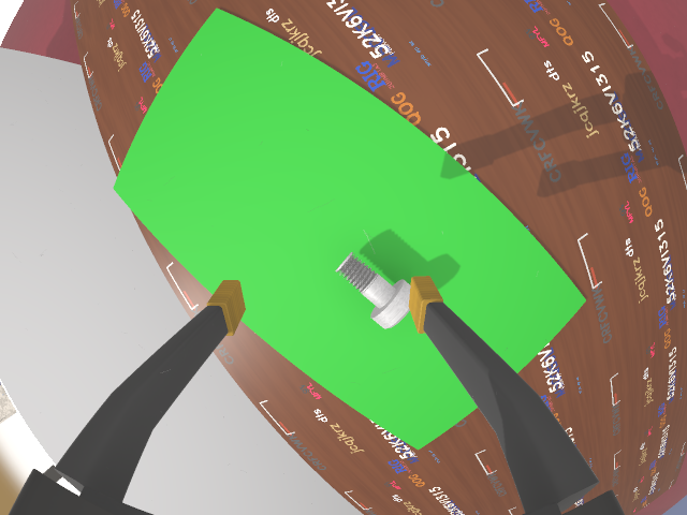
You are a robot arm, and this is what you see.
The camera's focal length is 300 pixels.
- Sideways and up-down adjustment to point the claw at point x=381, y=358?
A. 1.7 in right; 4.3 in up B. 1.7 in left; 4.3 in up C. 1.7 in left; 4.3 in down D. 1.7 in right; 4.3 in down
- D
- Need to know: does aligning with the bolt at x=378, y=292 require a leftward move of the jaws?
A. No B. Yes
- A
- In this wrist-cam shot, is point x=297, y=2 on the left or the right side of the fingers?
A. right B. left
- B
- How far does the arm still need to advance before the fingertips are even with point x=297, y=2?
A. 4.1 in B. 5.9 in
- B
